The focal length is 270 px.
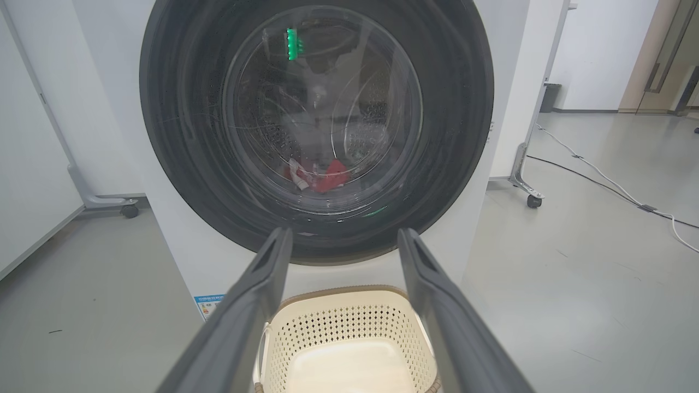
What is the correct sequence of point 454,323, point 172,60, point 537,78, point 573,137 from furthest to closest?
point 573,137 → point 537,78 → point 172,60 → point 454,323

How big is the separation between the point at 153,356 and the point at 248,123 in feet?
1.782

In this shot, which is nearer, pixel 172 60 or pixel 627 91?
pixel 172 60

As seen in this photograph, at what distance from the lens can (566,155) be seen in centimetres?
164.0

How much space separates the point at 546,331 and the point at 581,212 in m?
0.725

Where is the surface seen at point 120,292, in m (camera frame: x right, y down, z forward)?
(-0.636, 0.226, 0.719)

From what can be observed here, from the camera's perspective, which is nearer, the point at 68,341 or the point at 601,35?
the point at 68,341

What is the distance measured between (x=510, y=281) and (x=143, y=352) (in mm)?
933

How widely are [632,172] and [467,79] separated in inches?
69.24

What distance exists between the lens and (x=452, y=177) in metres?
0.411

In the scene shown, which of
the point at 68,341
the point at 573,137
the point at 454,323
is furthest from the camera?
the point at 573,137

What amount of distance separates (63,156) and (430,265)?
1.369m

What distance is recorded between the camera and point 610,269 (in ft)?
2.556

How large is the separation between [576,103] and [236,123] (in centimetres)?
348.4

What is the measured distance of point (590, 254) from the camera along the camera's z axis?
33.11 inches

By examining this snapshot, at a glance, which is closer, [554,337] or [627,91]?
[554,337]

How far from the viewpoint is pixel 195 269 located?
48.7cm

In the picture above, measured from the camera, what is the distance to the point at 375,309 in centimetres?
55.1

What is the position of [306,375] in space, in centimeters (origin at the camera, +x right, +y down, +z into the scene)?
(-8.6, 32.6, 52.2)

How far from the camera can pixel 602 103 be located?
261.5 centimetres

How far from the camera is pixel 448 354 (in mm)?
60

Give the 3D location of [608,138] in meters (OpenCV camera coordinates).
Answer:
(1.952, -0.548, 1.923)

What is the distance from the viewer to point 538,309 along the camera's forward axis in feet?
2.172
